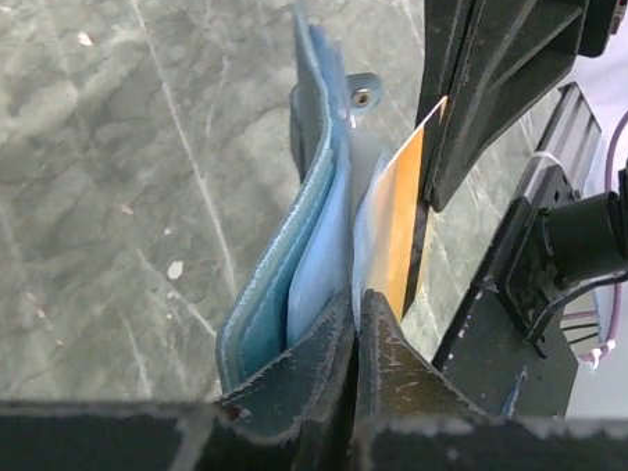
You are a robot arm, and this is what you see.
Is point (135, 228) less than 12 centimeters away from where the picture was taken? Yes or no? No.
Is point (432, 329) less than 70 centimeters away from where the picture was taken? Yes or no? Yes.
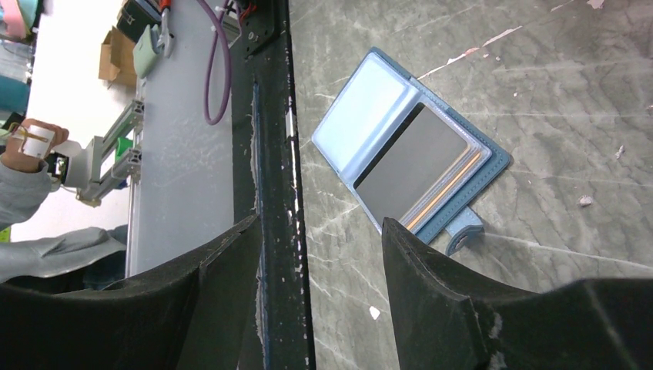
Is point (457, 170) less than 30 centimeters away from where the picture was taken? Yes or no? Yes.
Is point (175, 137) less than 100 centimeters away from where the picture was taken? Yes or no? Yes.
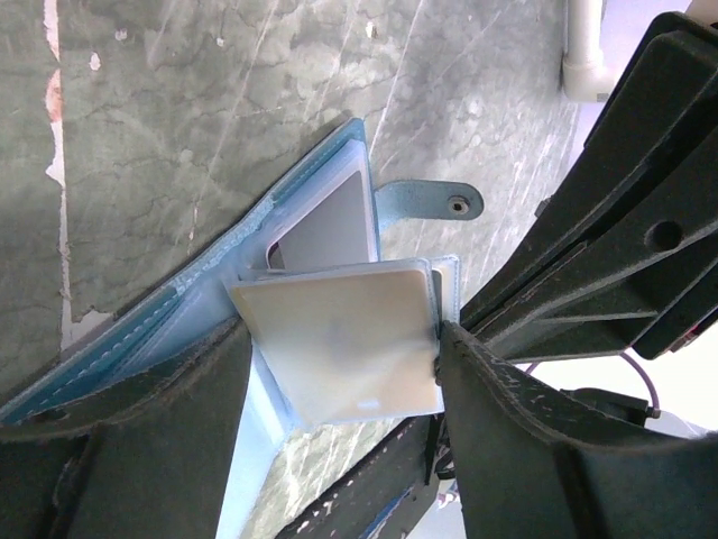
Is point (5, 314) less than 6 centimeters away from where the picture was taken? Yes or no? No.
Is point (475, 71) less than 60 centimeters away from where the picture was taken? Yes or no? Yes.
